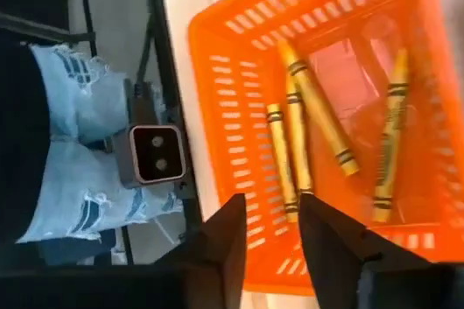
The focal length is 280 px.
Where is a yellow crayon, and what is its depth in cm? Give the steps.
Pixel: (398, 81)
Edge pixels: (380, 222), (403, 49)
Size in pixels = sqrt((403 - 380)**2 + (222 - 49)**2) = 175 px
Physical size ~ 9.5 cm
Distance = focal length * physical size / size in pixels = 280 * 9.5 / 175 = 15.2 cm
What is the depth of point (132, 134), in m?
0.205
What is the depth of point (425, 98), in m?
0.146
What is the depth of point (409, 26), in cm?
14.4
